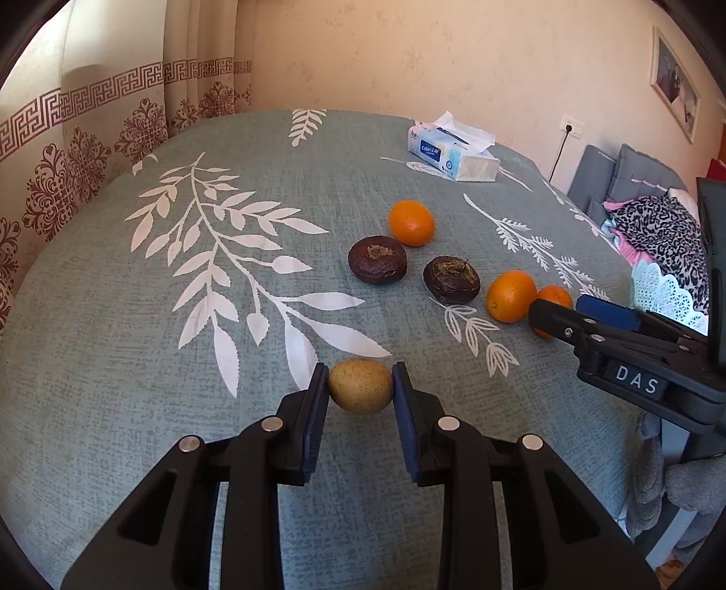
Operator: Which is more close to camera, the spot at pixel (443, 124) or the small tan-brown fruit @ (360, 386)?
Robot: The small tan-brown fruit @ (360, 386).
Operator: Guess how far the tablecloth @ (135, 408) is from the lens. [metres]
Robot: 0.107 m.
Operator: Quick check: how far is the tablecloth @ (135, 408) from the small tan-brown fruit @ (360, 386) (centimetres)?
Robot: 12.4 cm.
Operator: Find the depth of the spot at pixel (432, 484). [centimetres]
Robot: 6.4 cm.
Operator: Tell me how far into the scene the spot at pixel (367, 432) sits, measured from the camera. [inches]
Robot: 4.9 in.
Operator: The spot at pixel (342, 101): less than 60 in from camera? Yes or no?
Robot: Yes.
